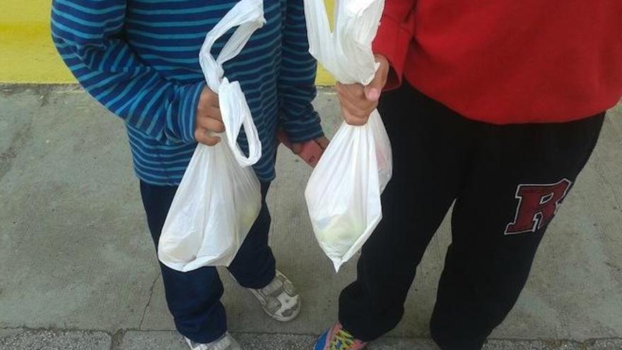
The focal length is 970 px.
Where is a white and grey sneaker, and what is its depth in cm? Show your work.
Pixel: (279, 298)
Opposite edges: (268, 285), (295, 317)
Size in the image = √((295 - 268)² + (317 - 285)²) = 42 px
True size ≈ 10.0 cm
Distance = focal length · true size / size in the image = 970 · 10.0 / 42 = 231.0 cm
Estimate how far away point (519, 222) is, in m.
1.808
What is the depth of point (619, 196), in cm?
259.1
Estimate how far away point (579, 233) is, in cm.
249.6
